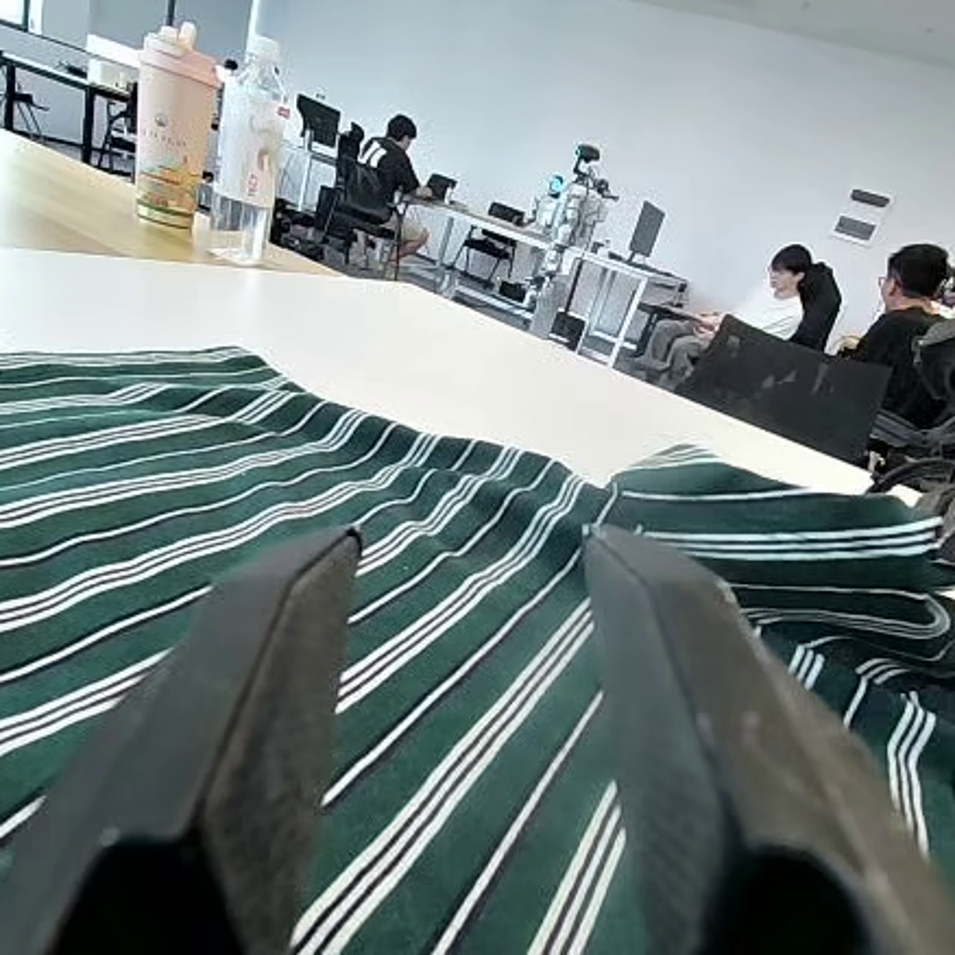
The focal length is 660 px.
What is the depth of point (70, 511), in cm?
21.5
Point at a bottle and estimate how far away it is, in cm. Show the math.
Location: (256, 114)
Edge pixels: (219, 145), (280, 154)
Apparent size = sqrt((280 - 219)^2 + (154 - 145)^2) = 62 px
Real size: about 5.6 cm
Depth = focal length * real size / apparent size = 660 * 5.6 / 62 = 59.6 cm
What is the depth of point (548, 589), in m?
0.265
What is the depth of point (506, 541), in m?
0.294
